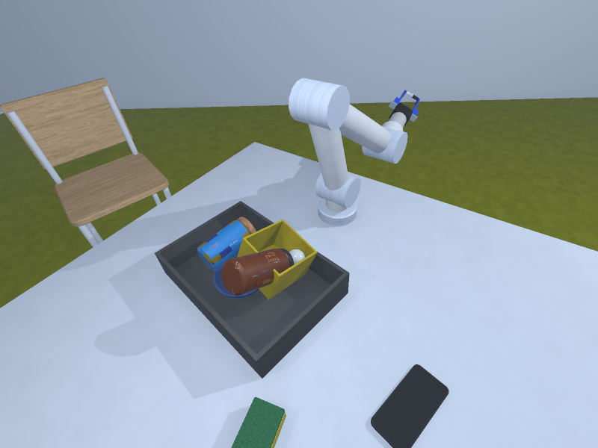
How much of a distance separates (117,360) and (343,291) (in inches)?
19.18

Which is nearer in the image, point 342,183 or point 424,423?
point 424,423

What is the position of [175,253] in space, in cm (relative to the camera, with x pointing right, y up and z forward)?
(-30.8, -7.4, 79.5)

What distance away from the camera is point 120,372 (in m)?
0.629

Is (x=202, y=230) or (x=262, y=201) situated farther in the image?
(x=262, y=201)

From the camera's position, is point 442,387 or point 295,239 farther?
point 295,239

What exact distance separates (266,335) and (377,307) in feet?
0.811

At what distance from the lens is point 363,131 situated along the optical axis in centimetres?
73.6

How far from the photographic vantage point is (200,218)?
960 millimetres

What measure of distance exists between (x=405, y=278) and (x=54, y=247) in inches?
81.26

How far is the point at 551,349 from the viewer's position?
24.03 inches

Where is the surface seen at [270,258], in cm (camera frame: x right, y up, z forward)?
(-5.6, -7.0, 64.2)

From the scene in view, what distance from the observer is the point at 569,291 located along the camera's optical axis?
0.700m

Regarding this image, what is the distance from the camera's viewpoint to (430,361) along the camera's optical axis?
608mm

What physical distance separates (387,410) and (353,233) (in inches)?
17.33

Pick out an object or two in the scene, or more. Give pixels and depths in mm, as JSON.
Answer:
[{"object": "jar", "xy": [254, 270], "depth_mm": 598}, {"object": "phone", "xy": [410, 408], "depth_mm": 545}]

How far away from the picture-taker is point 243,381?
0.602 meters

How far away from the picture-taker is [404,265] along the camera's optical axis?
0.781m
